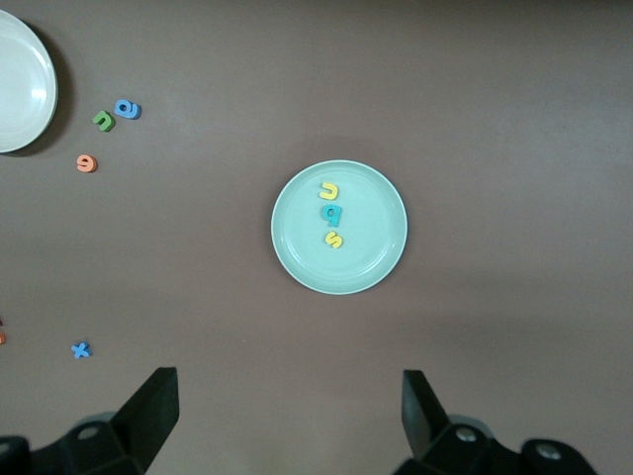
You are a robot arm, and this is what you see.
> Where in the image can you see a green plate? Format: JSON
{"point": [376, 230]}
